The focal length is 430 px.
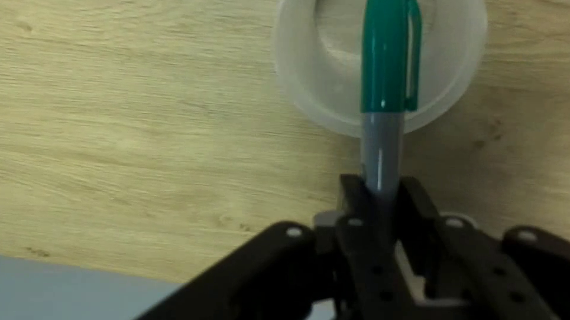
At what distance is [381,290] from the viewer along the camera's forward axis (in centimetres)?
9.0

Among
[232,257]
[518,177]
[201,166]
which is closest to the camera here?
[232,257]

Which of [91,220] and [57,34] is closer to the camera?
[57,34]

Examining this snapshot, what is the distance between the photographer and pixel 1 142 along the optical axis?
0.406 m

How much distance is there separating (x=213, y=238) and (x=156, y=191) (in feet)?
0.230

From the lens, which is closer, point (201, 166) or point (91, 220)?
point (201, 166)

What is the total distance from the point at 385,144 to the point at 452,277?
0.190ft

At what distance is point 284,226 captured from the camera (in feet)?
0.397

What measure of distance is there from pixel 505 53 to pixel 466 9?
70 millimetres

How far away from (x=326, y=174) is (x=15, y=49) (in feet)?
0.893

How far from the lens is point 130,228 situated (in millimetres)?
433

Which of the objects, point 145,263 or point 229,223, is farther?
point 145,263

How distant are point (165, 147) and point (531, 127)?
0.950ft

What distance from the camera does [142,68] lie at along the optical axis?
0.345 meters

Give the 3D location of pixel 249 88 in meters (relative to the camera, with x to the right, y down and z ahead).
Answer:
(-0.027, -0.056, 0.337)

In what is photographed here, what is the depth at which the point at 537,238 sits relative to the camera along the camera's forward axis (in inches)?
4.59

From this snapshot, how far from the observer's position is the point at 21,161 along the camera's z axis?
0.413 m

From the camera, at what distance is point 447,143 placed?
0.328 m

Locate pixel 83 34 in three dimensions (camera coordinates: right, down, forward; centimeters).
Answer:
(-15.5, -9.7, 33.9)

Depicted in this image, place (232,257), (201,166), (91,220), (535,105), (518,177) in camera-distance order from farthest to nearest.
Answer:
(91,220) → (201,166) → (518,177) → (535,105) → (232,257)

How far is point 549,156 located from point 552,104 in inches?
1.67

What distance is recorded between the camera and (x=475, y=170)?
0.335 m

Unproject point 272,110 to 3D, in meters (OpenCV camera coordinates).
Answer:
(-0.010, -0.039, 0.343)
